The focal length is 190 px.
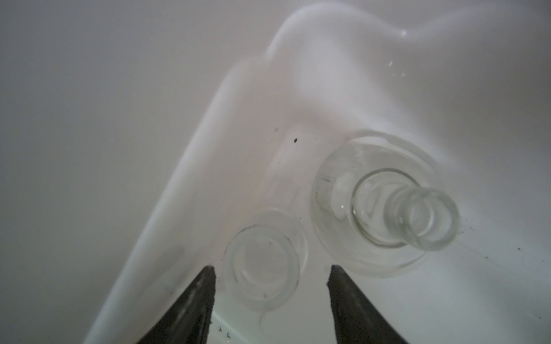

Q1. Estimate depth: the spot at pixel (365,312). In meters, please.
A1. 0.066

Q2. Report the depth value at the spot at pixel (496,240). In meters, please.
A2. 0.152

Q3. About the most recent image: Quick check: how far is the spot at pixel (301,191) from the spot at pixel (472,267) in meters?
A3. 0.144

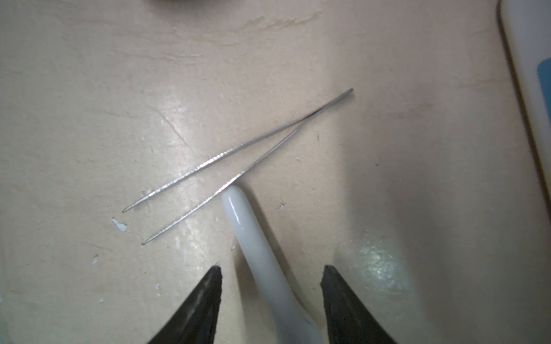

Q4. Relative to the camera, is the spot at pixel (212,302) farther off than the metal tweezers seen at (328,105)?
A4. No

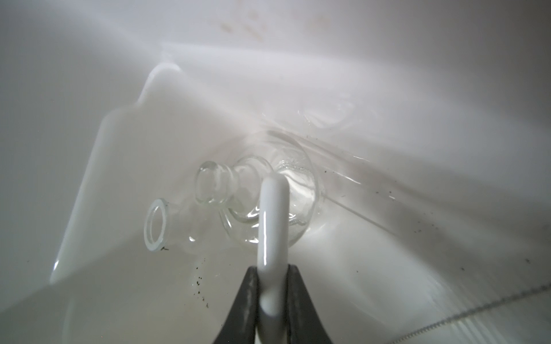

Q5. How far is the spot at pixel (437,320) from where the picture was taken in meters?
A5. 0.106

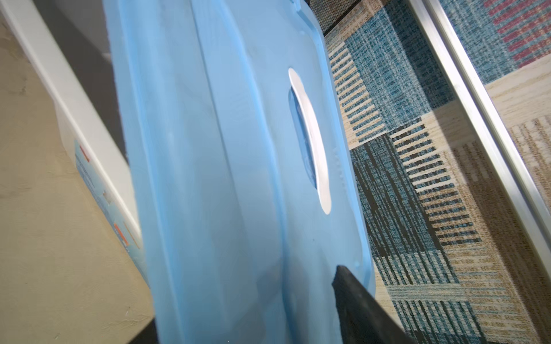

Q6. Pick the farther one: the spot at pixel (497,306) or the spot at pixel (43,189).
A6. spot at pixel (497,306)

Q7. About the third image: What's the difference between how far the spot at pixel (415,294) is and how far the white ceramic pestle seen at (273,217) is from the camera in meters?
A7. 0.034

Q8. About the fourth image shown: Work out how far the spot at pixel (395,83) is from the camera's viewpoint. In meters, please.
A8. 0.398

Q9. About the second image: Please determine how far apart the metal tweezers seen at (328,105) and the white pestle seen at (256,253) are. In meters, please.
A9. 0.088

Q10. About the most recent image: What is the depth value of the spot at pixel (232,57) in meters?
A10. 0.096

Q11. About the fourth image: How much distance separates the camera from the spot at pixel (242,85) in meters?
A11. 0.098

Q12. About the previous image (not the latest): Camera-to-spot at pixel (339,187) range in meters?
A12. 0.144

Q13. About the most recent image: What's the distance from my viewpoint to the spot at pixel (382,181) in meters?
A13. 0.445

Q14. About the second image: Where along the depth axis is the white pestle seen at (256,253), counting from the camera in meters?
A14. 0.109

